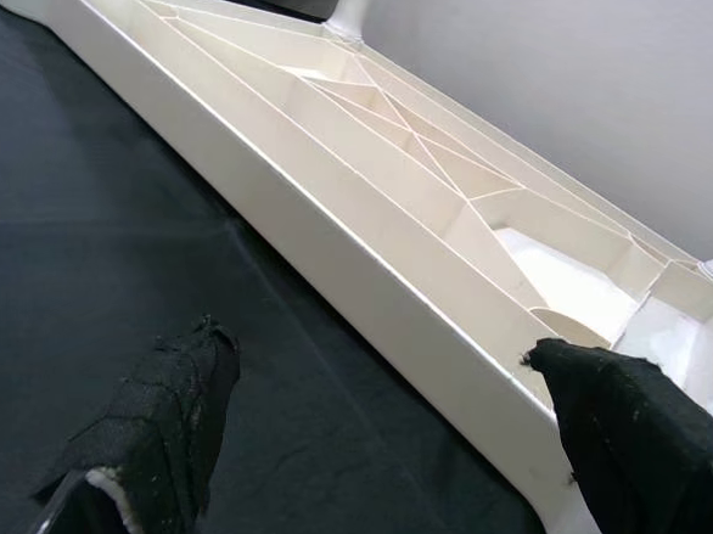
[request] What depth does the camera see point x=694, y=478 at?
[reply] About 2.3 inches from the camera.
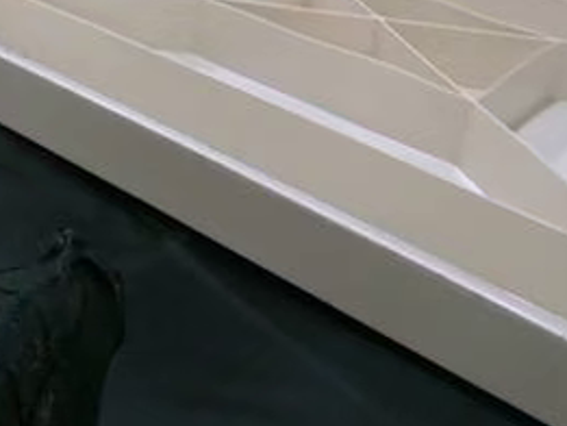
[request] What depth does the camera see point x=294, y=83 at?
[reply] About 17.1 inches from the camera.
